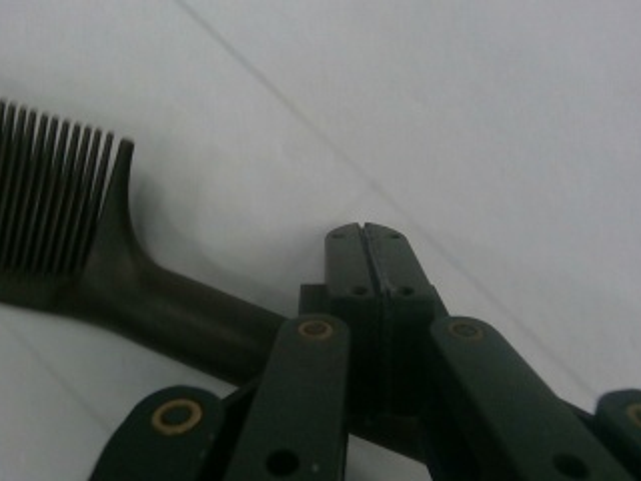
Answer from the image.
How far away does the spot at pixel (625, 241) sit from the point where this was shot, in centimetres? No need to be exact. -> 11 centimetres, roughly.
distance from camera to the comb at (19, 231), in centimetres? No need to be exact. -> 9 centimetres from the camera.
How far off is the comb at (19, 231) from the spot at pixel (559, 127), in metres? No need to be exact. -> About 0.13 metres apart.
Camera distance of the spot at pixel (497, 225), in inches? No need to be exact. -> Its depth is about 4 inches.
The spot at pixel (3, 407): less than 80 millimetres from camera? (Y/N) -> N
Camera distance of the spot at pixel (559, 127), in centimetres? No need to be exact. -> Approximately 11 centimetres.
